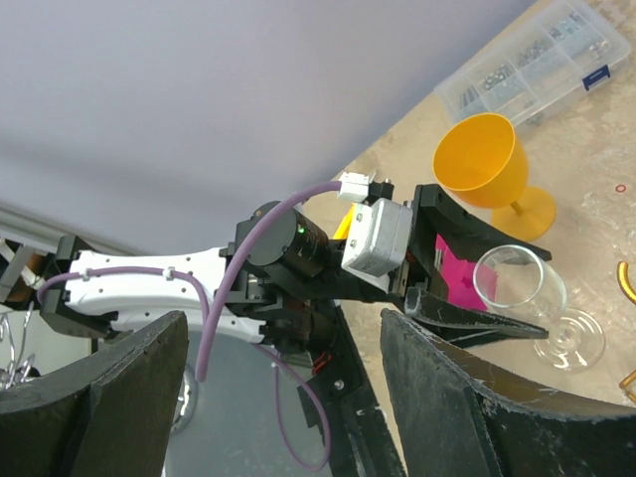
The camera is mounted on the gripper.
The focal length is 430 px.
Tell me the distance between the camera and the point at <583, 145>. Use inches.
=> 21.3 inches
I want to know how far the point at <522, 130> is from the camera. Use inches.
=> 23.3 inches
the depth at the point at <164, 79>? Use inches.
=> 23.7 inches
What's the 3D distance the point at <583, 145> to the point at <491, 416>? Use inches.
=> 22.5 inches
